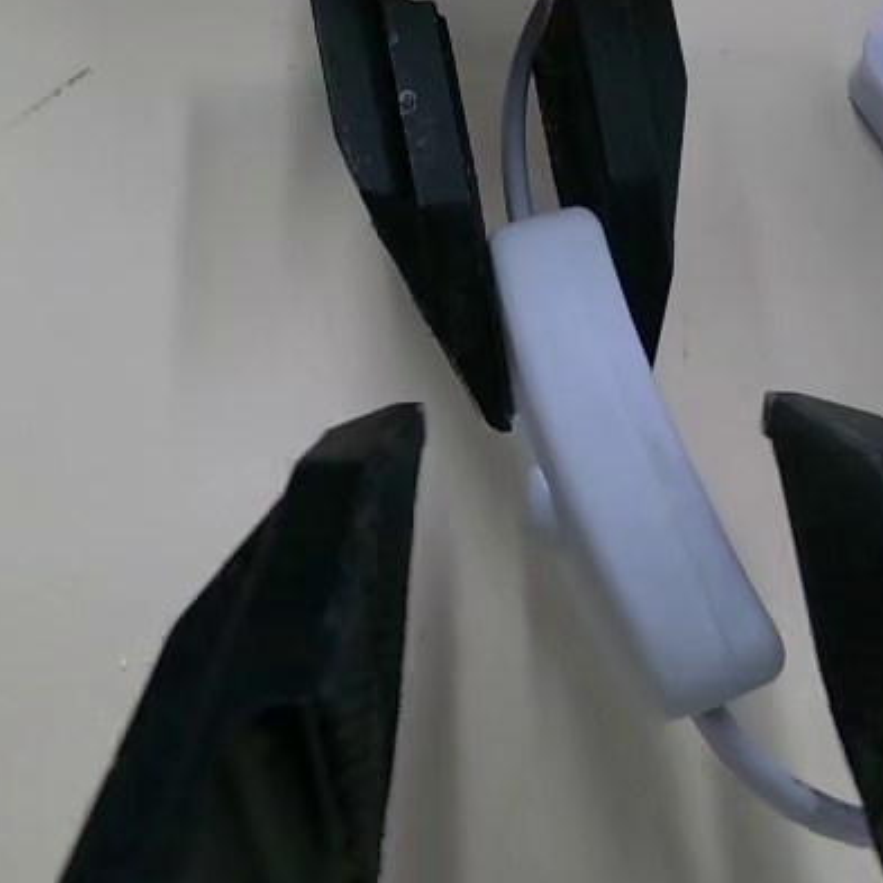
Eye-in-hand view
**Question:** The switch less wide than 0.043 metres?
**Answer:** yes

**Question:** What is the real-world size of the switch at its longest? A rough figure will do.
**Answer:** close to 0.05 metres

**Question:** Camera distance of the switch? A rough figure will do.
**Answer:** 0.09 metres from the camera.

